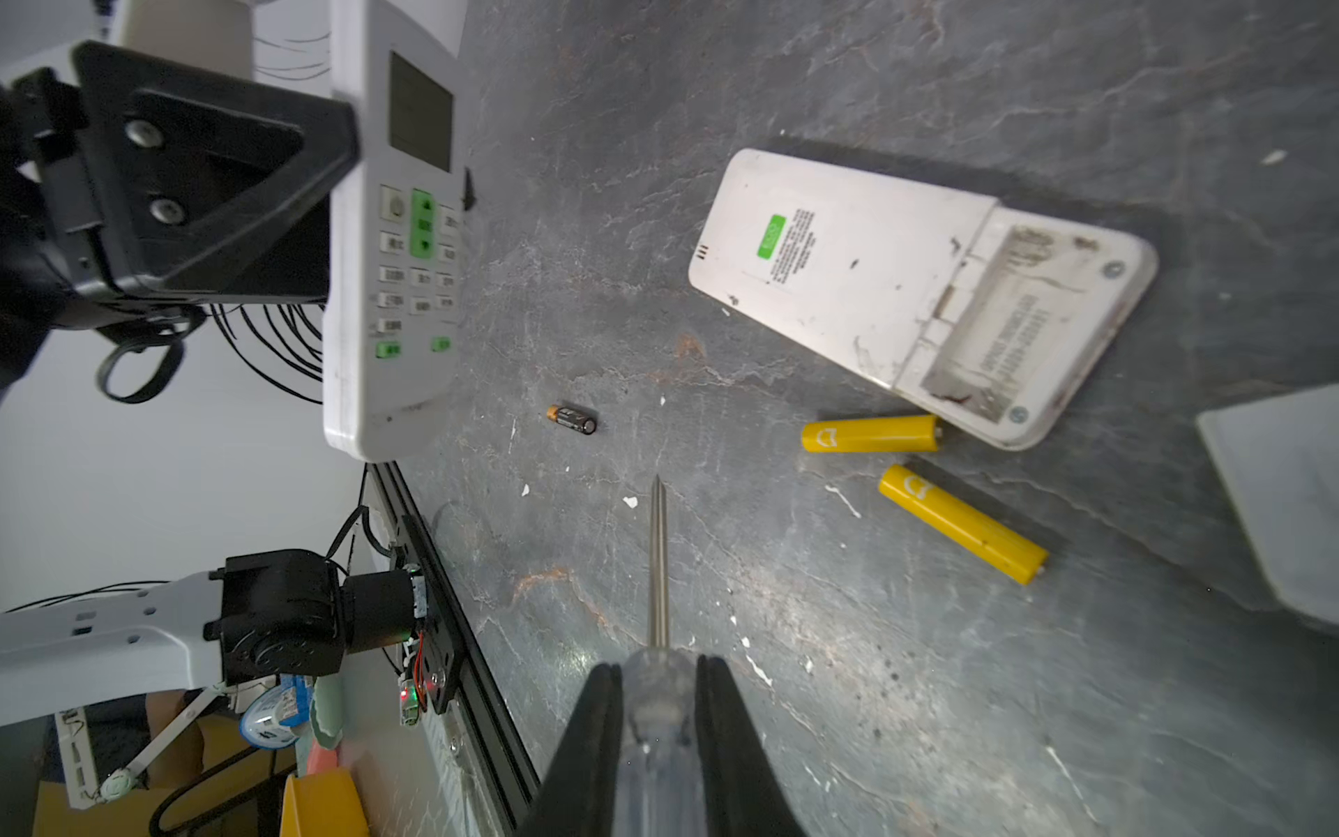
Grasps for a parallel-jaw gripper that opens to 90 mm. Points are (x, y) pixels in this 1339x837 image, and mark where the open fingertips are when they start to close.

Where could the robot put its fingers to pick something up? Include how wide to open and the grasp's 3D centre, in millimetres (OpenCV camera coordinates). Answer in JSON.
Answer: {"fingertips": [[783, 431], [909, 176]], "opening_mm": 90, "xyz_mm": [66, -34, 166]}

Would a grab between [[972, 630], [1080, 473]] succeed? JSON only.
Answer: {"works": true}

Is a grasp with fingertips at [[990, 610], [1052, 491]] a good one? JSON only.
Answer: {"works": true}

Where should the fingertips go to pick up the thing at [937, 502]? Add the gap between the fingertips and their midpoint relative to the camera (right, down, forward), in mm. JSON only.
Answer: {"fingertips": [[858, 475], [1092, 591]], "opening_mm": 62, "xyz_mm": [89, 30, 138]}

